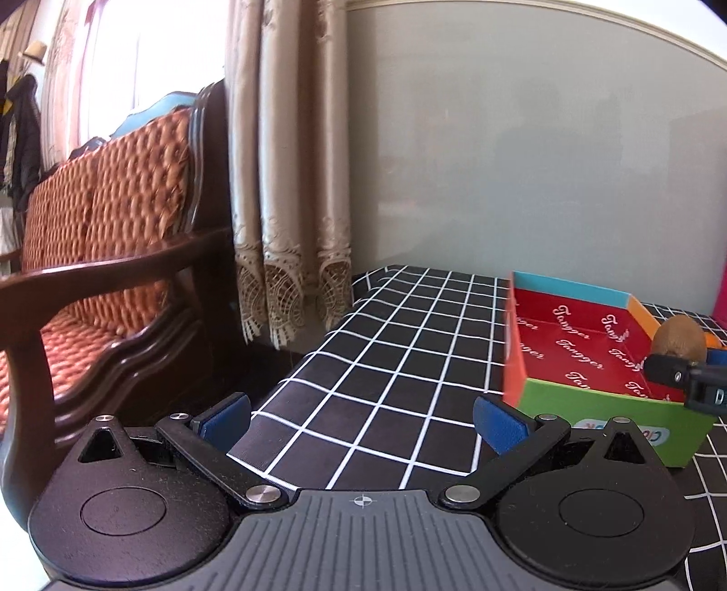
Input: Judging from the image, how far is the orange woven cushion located at (109, 218) from the box located at (591, 409)? Roughly is fine.
Output: 98 centimetres.
Input: How much distance separates the camera from the spot at pixel (281, 278)? Roughly is fine.
Output: 56 centimetres.
Input: If I drew a straight line from the spot at pixel (392, 579) to the spot at pixel (566, 161), how long would it be? Roughly is fine.
Output: 63 centimetres.
